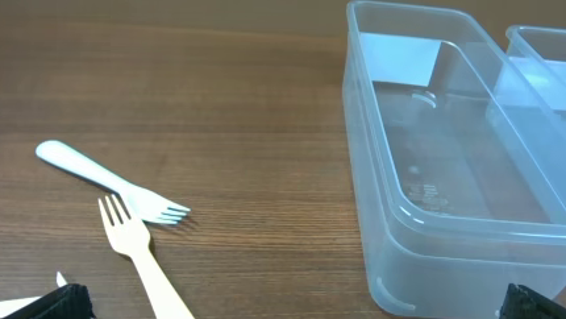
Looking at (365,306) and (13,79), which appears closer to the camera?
(365,306)

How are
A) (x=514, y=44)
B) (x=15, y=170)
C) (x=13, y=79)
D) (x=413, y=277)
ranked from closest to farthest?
(x=413, y=277), (x=15, y=170), (x=514, y=44), (x=13, y=79)

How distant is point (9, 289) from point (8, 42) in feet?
1.217

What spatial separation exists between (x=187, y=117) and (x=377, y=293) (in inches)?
9.89

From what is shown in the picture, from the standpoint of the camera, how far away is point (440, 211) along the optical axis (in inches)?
13.67

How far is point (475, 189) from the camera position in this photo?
37.2 cm

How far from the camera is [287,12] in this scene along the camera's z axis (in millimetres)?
582

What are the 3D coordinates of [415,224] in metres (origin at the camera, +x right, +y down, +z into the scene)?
(0.065, 0.032, 0.208)

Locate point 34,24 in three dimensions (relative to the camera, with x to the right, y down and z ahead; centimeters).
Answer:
(-32.4, -17.7, 56.5)

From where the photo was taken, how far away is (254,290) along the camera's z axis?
0.919ft

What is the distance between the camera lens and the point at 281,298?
10.90 inches

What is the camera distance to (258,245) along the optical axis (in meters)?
0.309

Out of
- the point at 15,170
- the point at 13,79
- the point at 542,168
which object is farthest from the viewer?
the point at 13,79

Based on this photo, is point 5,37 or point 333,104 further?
point 5,37

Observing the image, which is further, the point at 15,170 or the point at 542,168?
the point at 15,170

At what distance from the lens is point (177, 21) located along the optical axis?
58.9cm

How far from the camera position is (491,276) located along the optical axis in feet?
0.764

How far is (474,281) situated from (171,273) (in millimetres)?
188

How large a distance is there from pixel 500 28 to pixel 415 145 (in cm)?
31.5

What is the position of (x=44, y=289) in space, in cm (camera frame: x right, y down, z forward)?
(-14.9, 8.1, 27.2)

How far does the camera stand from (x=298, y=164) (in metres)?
0.382

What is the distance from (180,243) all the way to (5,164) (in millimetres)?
174

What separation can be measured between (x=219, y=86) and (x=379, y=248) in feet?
0.953
